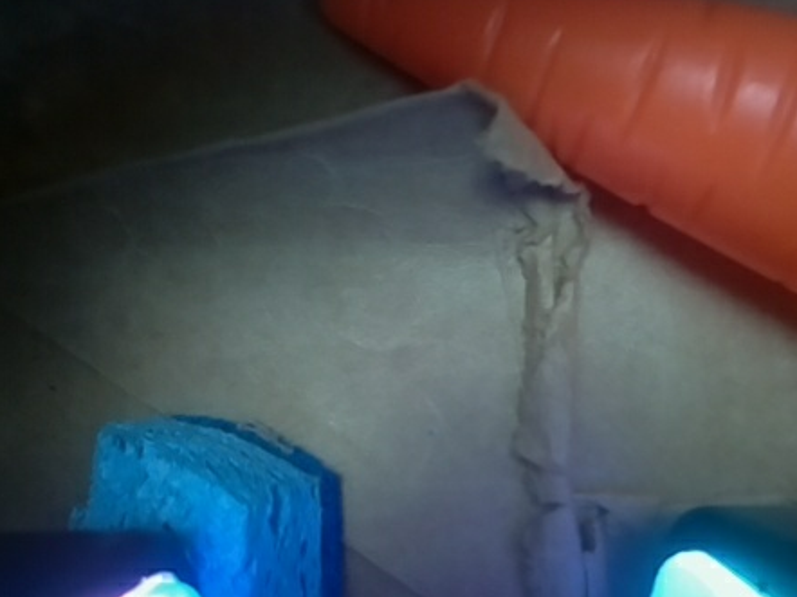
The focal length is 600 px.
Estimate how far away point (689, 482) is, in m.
0.08
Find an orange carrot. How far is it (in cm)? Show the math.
Location: (711, 107)
Edges: (645, 207), (743, 7)
Size in pixels = √((743 − 645)² + (207 − 7)²) = 223 px
Physical size ≈ 2.4 cm
Depth = focal length × physical size / size in pixels = 600 × 2.4 / 223 = 6.5 cm
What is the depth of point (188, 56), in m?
0.08
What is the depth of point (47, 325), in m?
0.09
